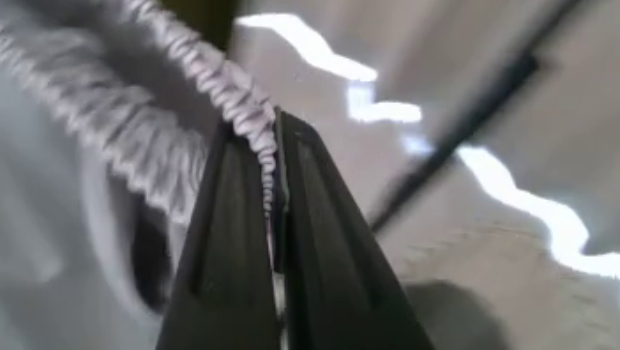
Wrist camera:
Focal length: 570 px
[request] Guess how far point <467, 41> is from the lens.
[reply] It's about 131 centimeters away.
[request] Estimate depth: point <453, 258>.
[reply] 85 centimeters.
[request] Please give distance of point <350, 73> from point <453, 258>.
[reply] Roughly 79 centimeters in a straight line.
